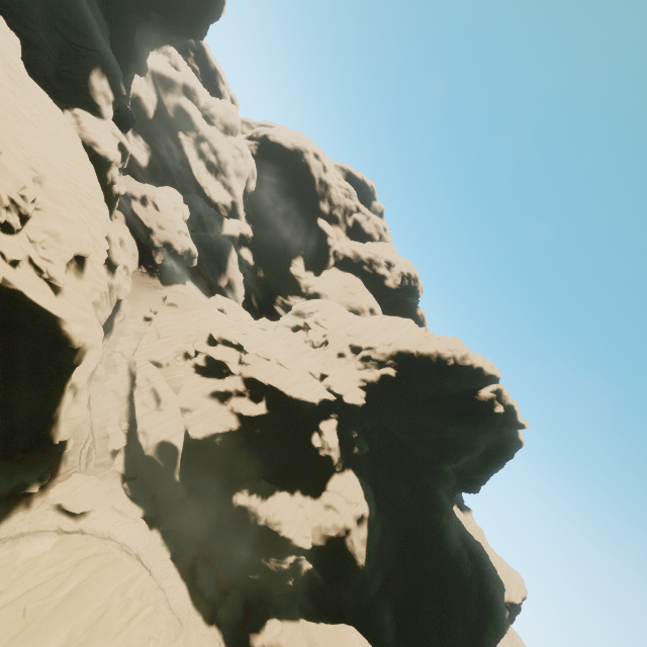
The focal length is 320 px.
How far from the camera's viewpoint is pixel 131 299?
46469 mm

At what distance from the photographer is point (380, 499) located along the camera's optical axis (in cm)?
4347

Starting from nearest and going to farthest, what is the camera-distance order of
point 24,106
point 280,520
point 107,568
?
point 107,568 < point 24,106 < point 280,520

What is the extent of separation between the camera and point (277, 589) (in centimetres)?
3300

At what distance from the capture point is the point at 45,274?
20.0 meters

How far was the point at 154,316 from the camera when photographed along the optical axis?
46.5 meters

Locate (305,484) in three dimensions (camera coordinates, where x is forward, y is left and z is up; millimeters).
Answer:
(38188, 2088, -19034)

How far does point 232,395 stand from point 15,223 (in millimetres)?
25738

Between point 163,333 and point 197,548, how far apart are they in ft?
83.2

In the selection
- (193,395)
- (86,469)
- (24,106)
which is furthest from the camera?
(193,395)

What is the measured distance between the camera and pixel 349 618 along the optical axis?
1476 inches

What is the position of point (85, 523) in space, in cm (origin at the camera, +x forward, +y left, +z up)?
(2612, 1923, -1612)

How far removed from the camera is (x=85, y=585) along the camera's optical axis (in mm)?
18312

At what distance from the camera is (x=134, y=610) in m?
16.9

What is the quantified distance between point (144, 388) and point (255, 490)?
54.8 feet

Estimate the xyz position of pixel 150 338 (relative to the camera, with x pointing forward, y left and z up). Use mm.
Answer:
(42000, 22509, -1903)

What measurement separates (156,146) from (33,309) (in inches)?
2819

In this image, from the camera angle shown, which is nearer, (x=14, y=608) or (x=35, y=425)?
(x=14, y=608)

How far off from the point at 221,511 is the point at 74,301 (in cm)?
2478

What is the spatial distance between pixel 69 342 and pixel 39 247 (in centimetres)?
614

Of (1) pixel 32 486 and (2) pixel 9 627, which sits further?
(1) pixel 32 486

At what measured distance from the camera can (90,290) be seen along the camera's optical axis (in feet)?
81.4

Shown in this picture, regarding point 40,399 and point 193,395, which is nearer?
point 40,399
